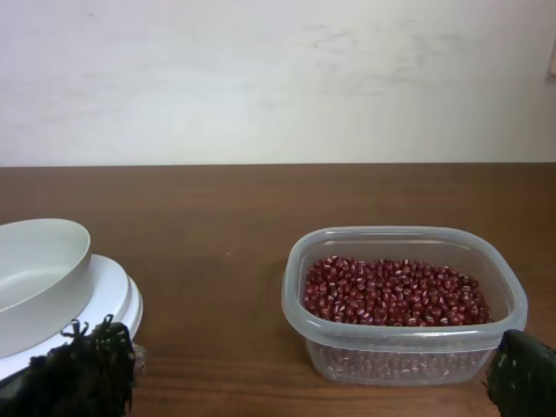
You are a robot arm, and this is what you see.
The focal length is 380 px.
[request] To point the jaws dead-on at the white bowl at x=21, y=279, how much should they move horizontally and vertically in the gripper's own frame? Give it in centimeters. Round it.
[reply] 25 left and 12 down
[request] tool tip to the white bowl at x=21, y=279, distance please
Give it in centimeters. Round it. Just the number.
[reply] 34
